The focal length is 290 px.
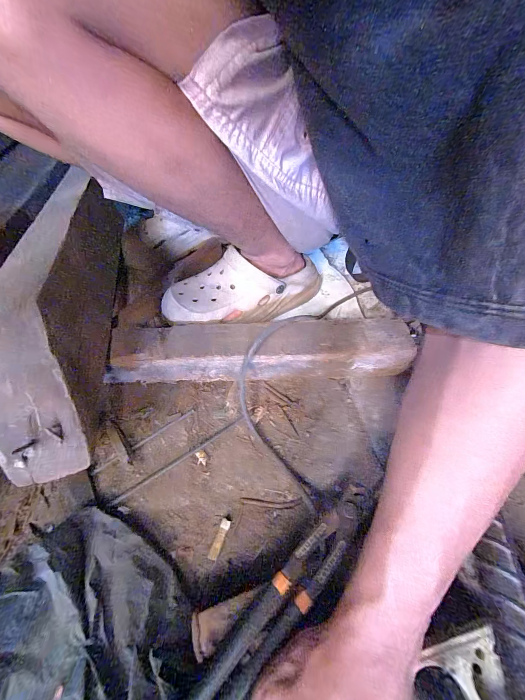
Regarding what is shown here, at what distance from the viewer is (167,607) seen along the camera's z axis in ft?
0.815

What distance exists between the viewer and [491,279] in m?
0.132

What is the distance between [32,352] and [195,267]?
0.418 metres

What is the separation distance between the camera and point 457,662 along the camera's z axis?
7.85 inches

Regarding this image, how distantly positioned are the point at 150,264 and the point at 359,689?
0.669 m

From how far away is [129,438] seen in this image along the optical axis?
38.1cm

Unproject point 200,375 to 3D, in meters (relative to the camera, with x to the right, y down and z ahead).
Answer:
(-0.089, 0.036, 0.415)

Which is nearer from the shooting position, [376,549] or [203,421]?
[376,549]

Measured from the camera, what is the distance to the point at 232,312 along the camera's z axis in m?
0.452

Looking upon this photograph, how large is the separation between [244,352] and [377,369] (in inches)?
7.34

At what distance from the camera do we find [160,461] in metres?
0.354

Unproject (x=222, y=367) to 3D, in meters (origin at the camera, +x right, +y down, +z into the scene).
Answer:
(-0.055, 0.024, 0.398)

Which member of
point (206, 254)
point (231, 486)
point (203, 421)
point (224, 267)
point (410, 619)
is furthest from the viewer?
point (206, 254)

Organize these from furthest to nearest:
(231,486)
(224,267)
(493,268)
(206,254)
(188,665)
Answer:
(206,254) > (224,267) > (231,486) > (188,665) > (493,268)

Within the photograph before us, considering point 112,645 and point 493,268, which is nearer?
point 493,268

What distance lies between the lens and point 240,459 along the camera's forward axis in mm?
351

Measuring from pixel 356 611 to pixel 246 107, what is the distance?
0.355 m

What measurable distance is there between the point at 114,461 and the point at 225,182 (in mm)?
340

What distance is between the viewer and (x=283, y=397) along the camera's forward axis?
1.319ft

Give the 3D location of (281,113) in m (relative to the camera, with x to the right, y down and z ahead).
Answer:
(0.015, -0.189, 0.231)

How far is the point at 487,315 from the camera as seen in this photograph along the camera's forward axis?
138 mm

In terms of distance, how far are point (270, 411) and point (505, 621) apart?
0.872ft

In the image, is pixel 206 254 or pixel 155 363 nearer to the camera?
pixel 155 363
